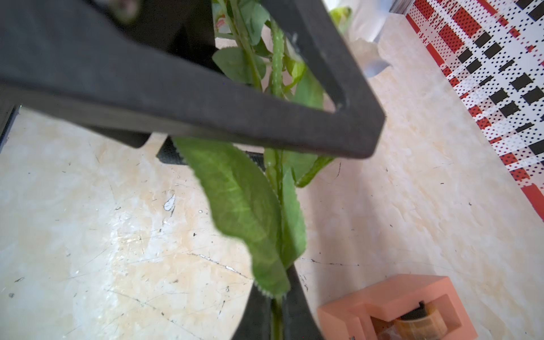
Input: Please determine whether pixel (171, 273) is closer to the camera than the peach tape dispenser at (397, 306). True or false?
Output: false
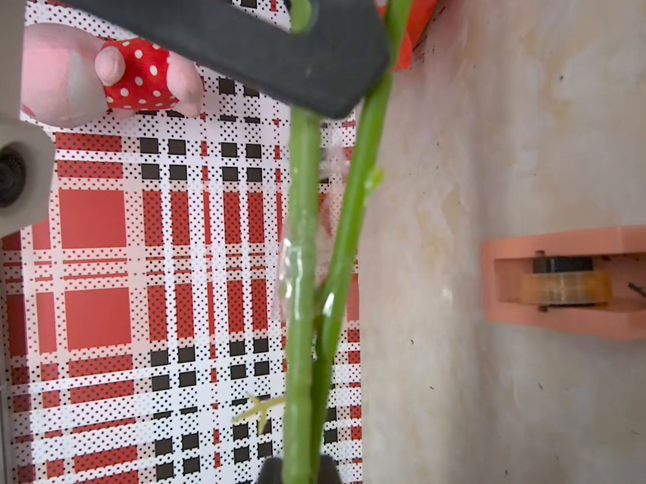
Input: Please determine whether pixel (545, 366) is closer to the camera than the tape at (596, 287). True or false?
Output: false
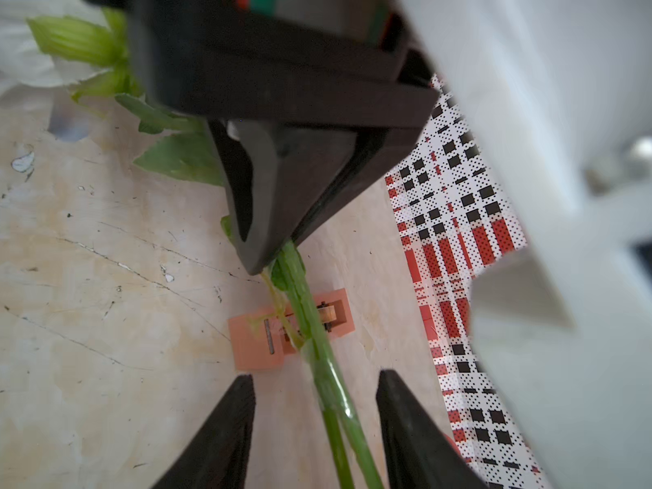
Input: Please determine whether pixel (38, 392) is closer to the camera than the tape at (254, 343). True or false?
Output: true
